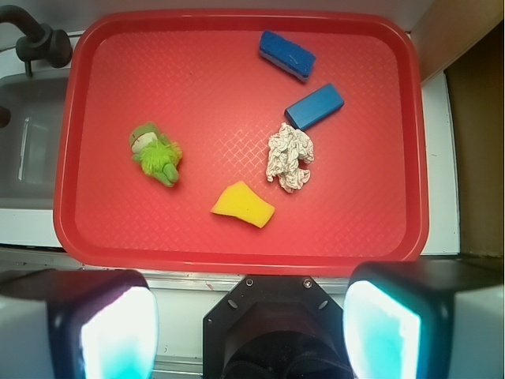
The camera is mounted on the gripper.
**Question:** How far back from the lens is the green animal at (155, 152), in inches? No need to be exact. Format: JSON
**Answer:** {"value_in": 10}

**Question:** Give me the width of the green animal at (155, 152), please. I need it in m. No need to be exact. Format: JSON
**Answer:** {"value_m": 0.04}

